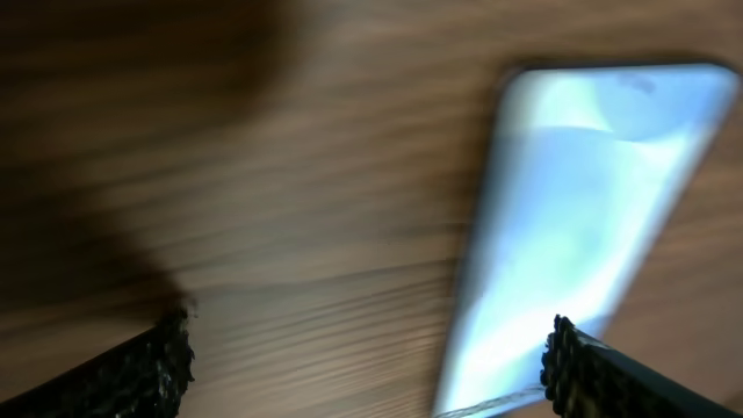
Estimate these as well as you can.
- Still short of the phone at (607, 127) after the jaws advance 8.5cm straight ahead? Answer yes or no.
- no
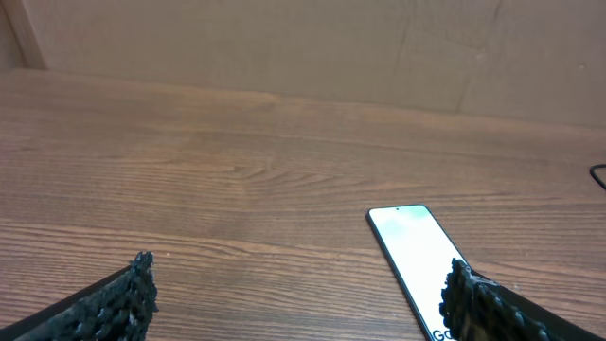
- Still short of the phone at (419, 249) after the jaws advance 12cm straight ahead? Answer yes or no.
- yes
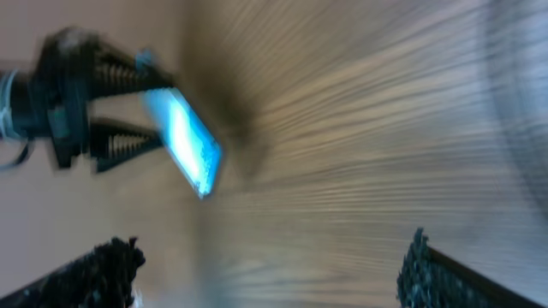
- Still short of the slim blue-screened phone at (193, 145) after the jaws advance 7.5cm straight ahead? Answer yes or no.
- yes
